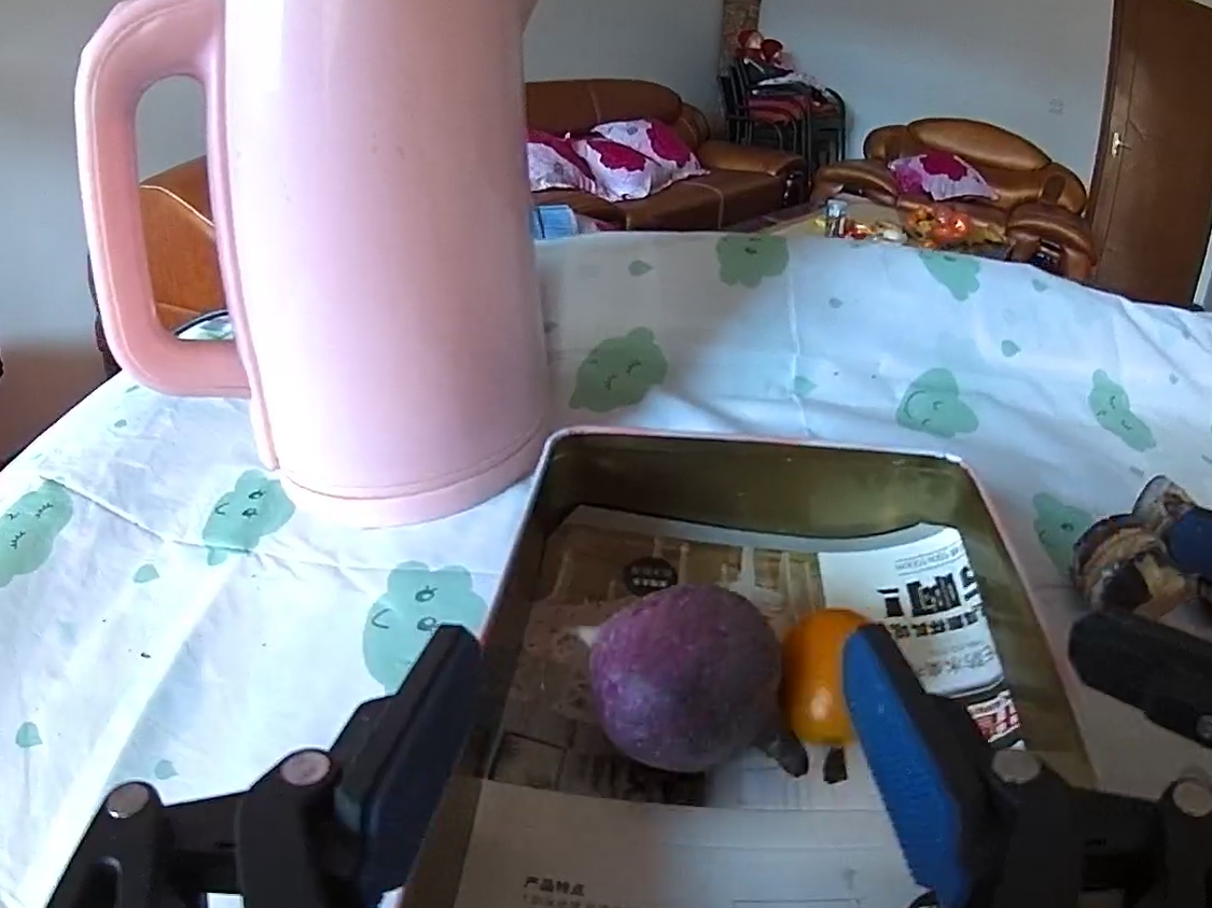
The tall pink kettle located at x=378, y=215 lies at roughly 199 mm from the camera.
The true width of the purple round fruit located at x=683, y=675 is 46 mm.
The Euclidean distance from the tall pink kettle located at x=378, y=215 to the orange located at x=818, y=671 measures 198 mm.
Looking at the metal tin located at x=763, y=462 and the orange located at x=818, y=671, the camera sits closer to the orange.
